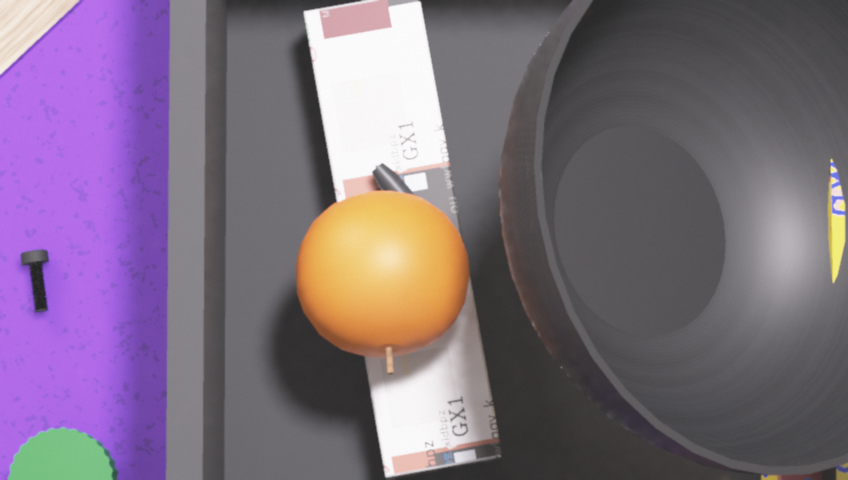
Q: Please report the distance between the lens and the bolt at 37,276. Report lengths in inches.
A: 46.1
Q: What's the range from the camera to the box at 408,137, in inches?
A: 45.0
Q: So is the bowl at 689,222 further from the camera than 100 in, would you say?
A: Nope.
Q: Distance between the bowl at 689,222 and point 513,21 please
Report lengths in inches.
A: 5.8
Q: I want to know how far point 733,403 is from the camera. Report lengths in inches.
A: 41.7
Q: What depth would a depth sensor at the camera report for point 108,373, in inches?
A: 46.3
